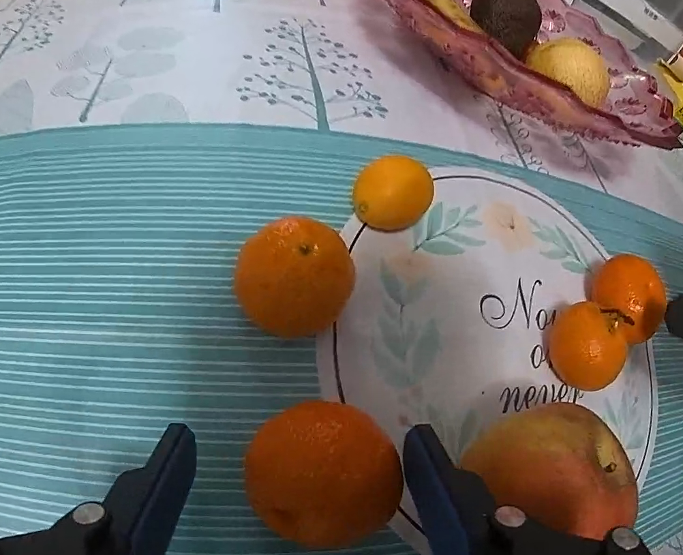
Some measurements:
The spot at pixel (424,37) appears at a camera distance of 0.225 meters.
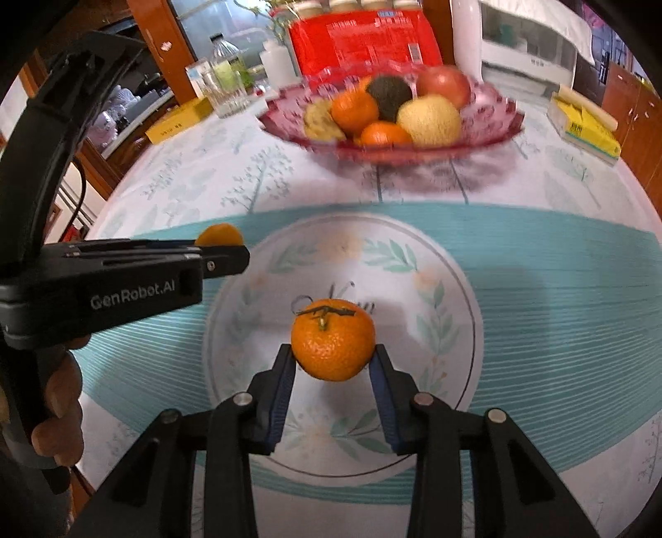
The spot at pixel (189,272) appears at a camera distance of 0.080 meters.
